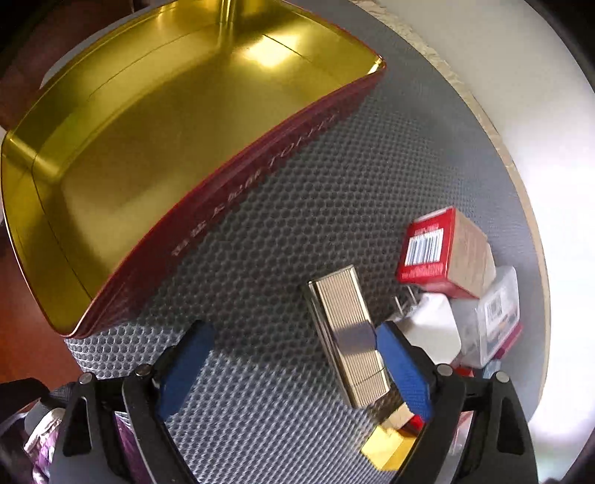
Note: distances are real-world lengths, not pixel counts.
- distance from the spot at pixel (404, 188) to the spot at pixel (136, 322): 20.1 centimeters
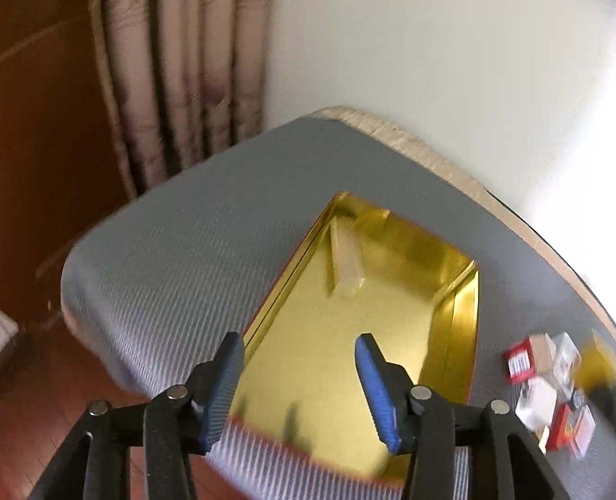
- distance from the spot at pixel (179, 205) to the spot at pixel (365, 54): 47.4 centimeters
